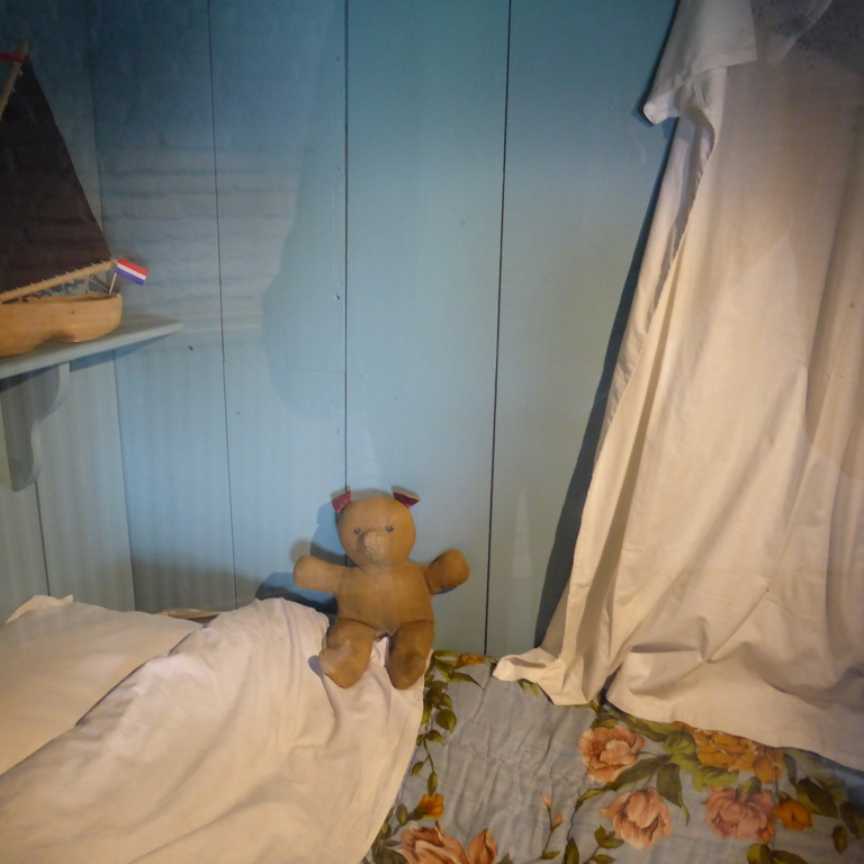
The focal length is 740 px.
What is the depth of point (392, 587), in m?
1.145
